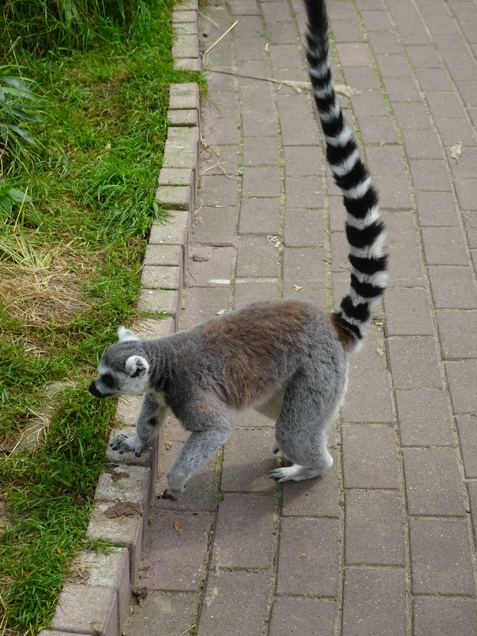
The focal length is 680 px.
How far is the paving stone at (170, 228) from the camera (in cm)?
473.0
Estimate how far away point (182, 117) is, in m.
5.777
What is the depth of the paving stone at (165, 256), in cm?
452.3
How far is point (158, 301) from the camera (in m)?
4.203
